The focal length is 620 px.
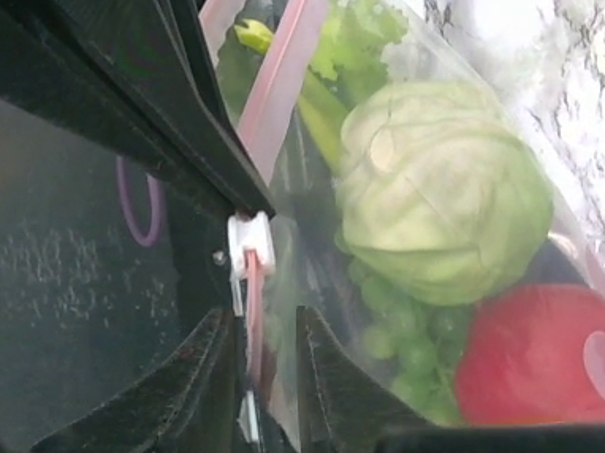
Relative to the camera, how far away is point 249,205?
0.154 meters

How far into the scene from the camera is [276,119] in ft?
0.588

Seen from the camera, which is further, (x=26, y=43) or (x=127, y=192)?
(x=127, y=192)

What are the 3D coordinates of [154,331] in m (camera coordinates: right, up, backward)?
(-0.126, -0.090, -0.526)

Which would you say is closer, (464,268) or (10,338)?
(464,268)

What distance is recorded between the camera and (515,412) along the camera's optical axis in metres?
0.227

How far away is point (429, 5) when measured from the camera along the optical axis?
0.446m

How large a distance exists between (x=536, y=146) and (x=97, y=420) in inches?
14.84

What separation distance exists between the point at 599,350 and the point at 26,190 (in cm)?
55.2

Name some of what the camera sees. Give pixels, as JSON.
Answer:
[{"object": "zipper", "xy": [279, 43]}]

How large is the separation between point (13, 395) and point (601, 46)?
58.0 cm

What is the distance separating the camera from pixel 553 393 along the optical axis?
22.5 cm

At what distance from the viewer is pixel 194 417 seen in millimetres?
85

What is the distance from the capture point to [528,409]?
226 millimetres

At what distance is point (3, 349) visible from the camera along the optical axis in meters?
0.606

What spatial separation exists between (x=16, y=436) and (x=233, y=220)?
21.27 inches

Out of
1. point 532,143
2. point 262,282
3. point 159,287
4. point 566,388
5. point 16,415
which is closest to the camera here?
point 262,282

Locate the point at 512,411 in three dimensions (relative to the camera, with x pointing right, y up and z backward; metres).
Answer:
(0.077, -0.068, -0.228)
